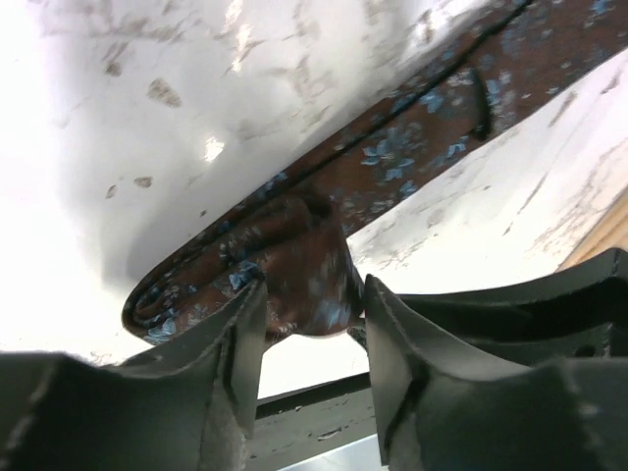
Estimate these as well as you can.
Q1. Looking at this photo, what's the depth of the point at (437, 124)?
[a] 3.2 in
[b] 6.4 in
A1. [b] 6.4 in

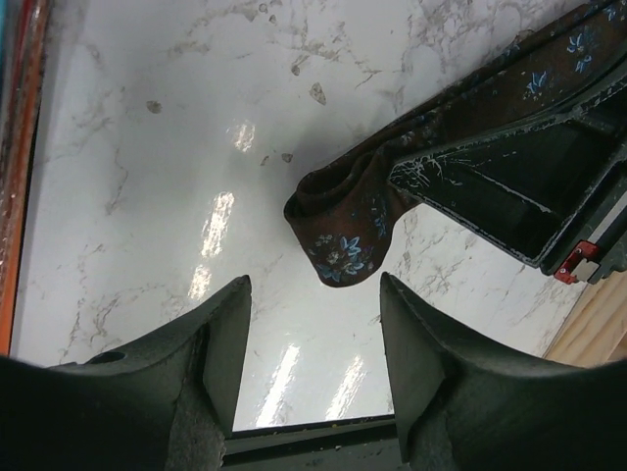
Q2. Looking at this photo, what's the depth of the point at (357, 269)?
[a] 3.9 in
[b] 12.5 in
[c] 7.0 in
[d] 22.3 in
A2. [c] 7.0 in

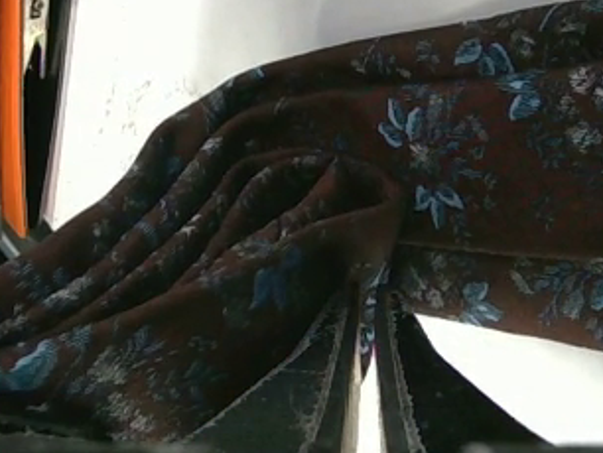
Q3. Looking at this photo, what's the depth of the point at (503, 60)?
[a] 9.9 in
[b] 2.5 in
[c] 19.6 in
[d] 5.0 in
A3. [d] 5.0 in

